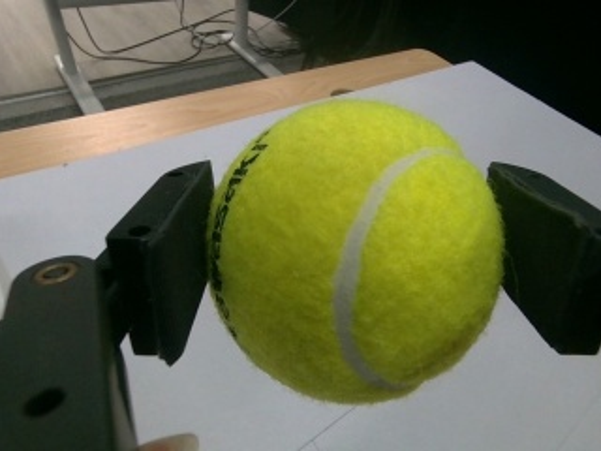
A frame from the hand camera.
Where along the depth axis is the tennis ball at x=355, y=252, counting from the camera in centimeters? No need to be exact. Number only.
6
What depth does the camera see pixel x=57, y=149 at in centimeters? No need to be exact. Number only.
41
What's the distance from my viewpoint to pixel x=130, y=237 in centimeters? No need to be exact. Number only.
7
i need the depth for pixel x=230, y=158
Measure in centimeters. No need to be exact. Number only.
40
Which one is more distant from the lens: pixel x=314, y=62 or pixel x=278, y=339?
pixel x=314, y=62
How far is the tennis ball at x=355, y=252 away from pixel x=130, y=237 in centimeters? No need to be exact. Number only.
4
What's the spatial distance between pixel x=581, y=239 and pixel x=402, y=130 in centimeters? No need to be exact. Number only.
4
Judging from the image, how far is pixel x=314, y=62 from pixel x=57, y=149 in centimeters? No need to be exact. Number only.
179
